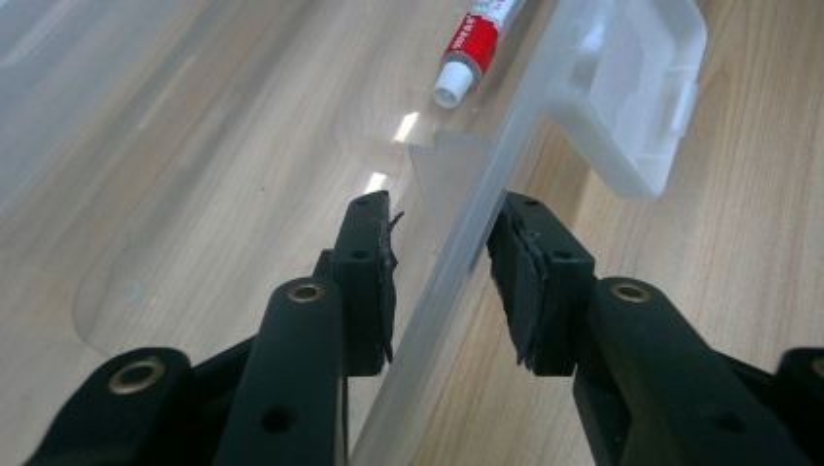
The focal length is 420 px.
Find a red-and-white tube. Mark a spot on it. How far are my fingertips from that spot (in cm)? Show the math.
Where the fingertips would meet: pixel (449, 240), depth ≈ 11.2 cm
Red-and-white tube: pixel (473, 45), depth ≈ 19.1 cm
Forward = object depth − fingertip depth = 19.1 − 11.2 = 7.9 cm
Right of the fingertips ≈ 1.8 cm
Down from the fingertips ≈ -8.7 cm
Distance = √(forward² + right² + down²) = √(7.9² + 1.8² + (-8.7)²) = 11.9 cm
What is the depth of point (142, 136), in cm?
22.9
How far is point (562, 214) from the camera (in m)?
0.18
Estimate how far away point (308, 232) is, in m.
0.19
